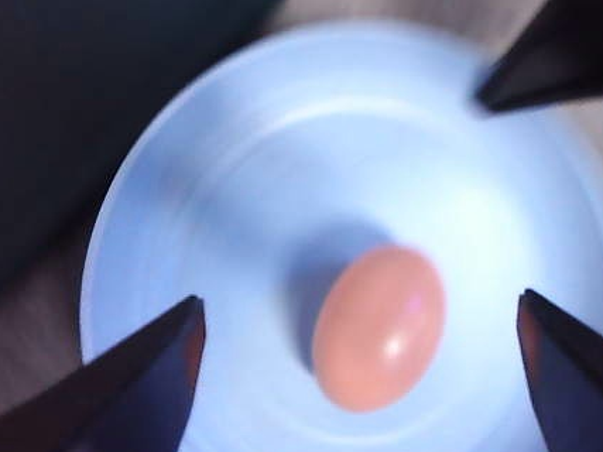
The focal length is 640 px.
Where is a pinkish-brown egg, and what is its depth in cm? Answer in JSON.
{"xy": [379, 325], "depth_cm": 22.7}
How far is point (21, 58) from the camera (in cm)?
26.4
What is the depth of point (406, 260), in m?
0.247
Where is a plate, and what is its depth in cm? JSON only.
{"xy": [339, 140], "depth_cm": 28.2}
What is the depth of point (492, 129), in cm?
29.2
